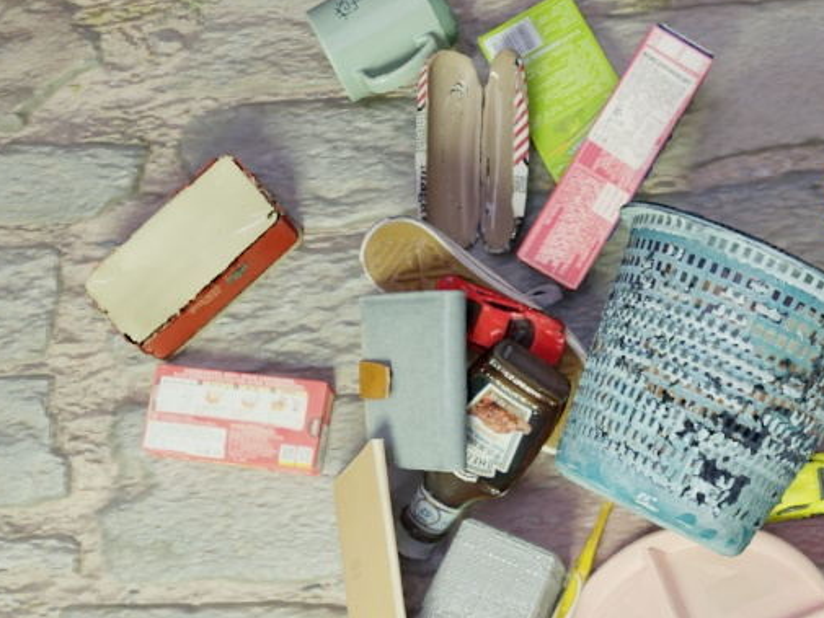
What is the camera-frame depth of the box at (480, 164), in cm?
119.4
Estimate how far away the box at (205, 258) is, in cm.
123.7
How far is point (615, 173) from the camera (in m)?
1.133
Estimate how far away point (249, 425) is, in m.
1.220
